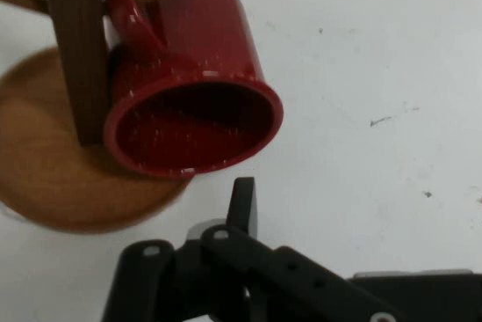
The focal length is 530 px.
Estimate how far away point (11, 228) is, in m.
0.331
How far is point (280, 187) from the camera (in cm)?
38.5
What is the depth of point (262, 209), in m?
0.373
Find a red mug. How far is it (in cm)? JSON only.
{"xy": [196, 109], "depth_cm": 35.2}
